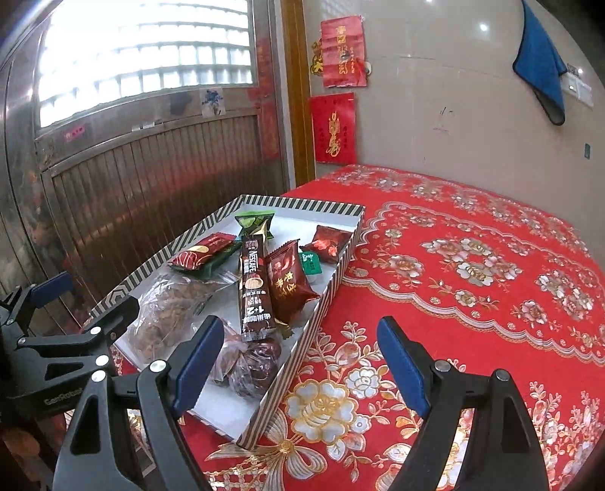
Question: Is the red-clothed tabletop @ (473, 302) more in the foreground than pixel (359, 185)? (yes/no)
Answer: yes

Question: Under 20 cm from the camera, pixel (383, 189)? (yes/no)
Answer: no

Question: does the camera sit more than 30 cm from pixel (374, 414)
(yes/no)
Answer: no

Question: farther from camera: pixel (317, 66) than pixel (422, 71)? (yes/no)
Answer: yes

Question: Out of pixel (255, 392) and pixel (373, 335), which is closer in?
Answer: Pixel (255, 392) is closer to the camera.

Question: How much distance lies between the red-clothed tabletop @ (473, 302) and pixel (255, 392), point to point?
Answer: My estimate is 23.7 cm.

